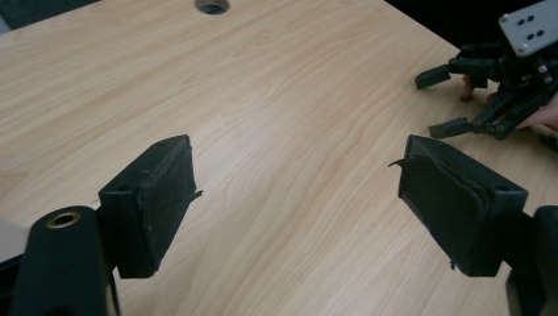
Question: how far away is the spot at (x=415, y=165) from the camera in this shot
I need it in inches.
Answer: 3.7 inches.

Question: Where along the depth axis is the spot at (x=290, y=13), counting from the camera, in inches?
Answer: 17.0 inches.

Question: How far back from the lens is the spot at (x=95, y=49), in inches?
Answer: 13.2 inches.

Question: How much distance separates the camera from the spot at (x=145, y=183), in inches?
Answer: 2.7 inches.

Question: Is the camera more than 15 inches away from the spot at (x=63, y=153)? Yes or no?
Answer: No.

